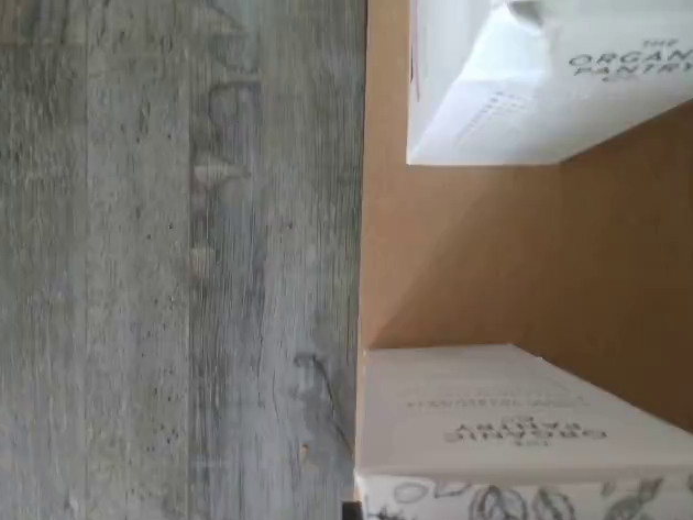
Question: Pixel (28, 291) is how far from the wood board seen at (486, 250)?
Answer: 244 millimeters

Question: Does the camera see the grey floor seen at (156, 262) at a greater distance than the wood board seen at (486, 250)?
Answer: yes

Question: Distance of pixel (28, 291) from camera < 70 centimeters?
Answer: yes

